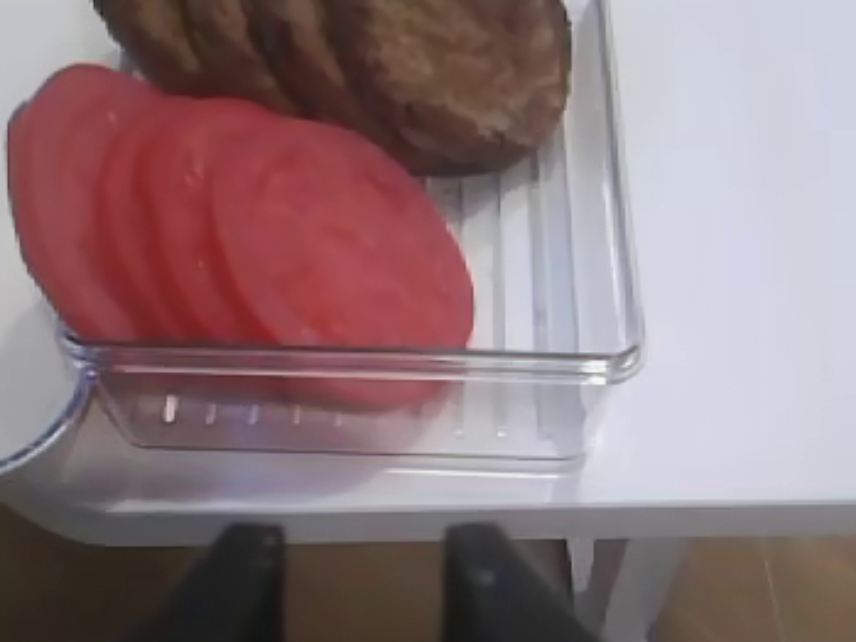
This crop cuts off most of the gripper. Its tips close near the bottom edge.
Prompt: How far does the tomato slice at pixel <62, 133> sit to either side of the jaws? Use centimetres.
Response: Left: 6.9 centimetres

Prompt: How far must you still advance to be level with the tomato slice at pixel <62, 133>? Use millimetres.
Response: 173 millimetres

